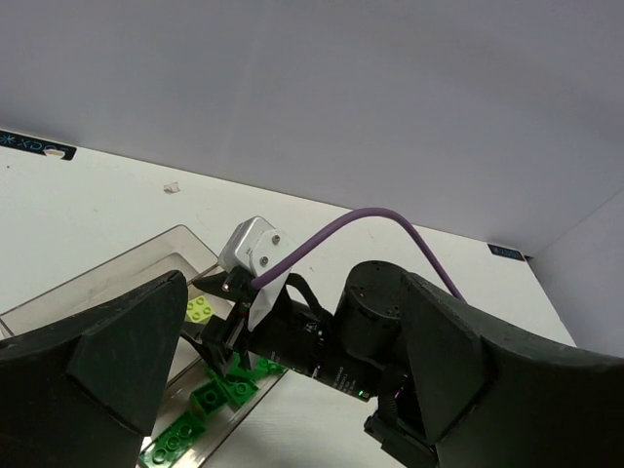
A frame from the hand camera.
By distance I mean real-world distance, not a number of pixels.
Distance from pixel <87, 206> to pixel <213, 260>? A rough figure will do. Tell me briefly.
The Euclidean distance from pixel <213, 260> to pixel <87, 206> measures 0.20 meters.
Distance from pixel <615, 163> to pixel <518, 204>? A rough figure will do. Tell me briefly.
The Euclidean distance from pixel <518, 204> to pixel <615, 163> measures 0.19 meters.
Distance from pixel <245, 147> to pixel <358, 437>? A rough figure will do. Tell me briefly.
The Euclidean distance from pixel <358, 437> to pixel <245, 147> measures 0.47 meters.
